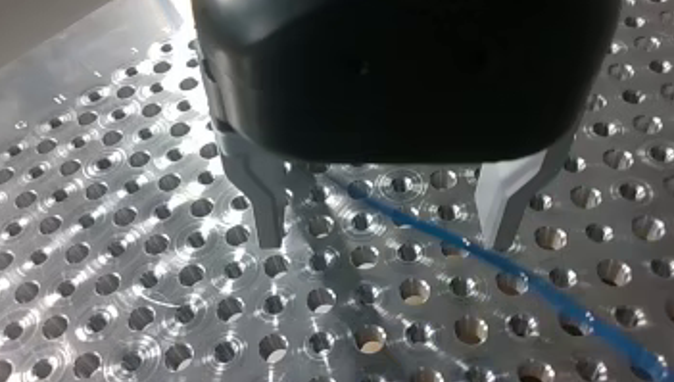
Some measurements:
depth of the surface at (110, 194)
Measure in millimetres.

The range from the camera to the surface at (110, 194) is 218 mm.

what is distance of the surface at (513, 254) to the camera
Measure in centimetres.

The distance between the lens and the surface at (513, 254) is 17.5 cm.

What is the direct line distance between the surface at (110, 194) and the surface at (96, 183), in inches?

In the real scene, the surface at (110, 194) and the surface at (96, 183) are separated by 0.4 in, point to point.

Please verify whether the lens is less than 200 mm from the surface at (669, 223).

yes

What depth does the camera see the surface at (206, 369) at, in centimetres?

The camera sees the surface at (206, 369) at a depth of 16.7 cm.

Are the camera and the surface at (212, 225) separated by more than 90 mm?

yes

